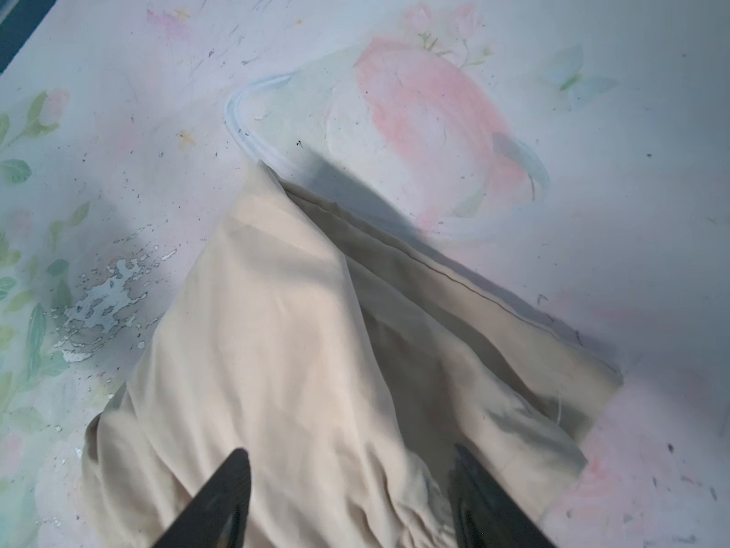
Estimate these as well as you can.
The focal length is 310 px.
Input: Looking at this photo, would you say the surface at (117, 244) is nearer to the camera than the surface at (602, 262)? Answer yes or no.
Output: No
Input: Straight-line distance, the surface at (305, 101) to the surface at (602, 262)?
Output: 25.1 centimeters
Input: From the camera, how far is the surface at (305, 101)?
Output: 27.0 centimeters
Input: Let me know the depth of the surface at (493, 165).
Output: 23.3 centimeters
